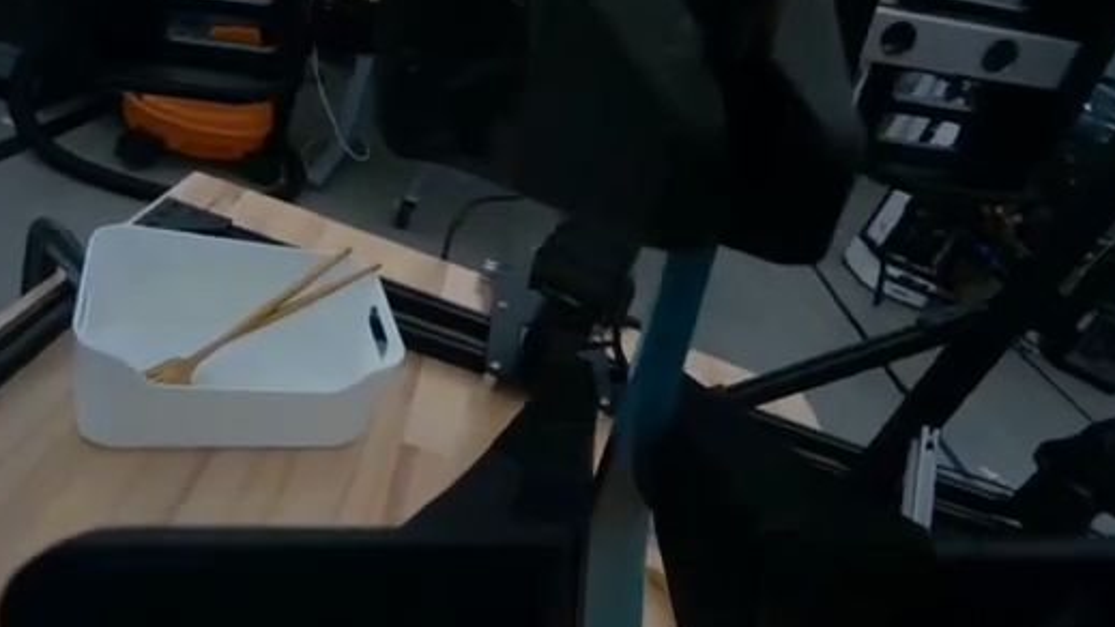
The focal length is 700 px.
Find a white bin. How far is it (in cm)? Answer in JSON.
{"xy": [284, 391], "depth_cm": 44.2}
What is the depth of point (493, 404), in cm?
60.9
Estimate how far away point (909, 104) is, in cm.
14.4
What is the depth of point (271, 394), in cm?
43.9
